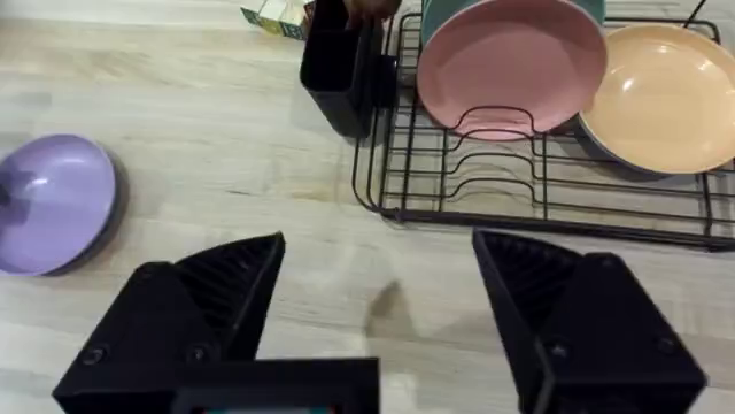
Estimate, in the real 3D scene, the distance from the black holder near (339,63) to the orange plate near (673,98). 36.5 centimeters.
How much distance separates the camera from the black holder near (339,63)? 45.4 centimeters.
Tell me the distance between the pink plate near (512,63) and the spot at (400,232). 20.9 centimeters.
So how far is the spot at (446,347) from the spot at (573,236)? 17.9 centimeters.
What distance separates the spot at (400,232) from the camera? 46.5 centimeters.
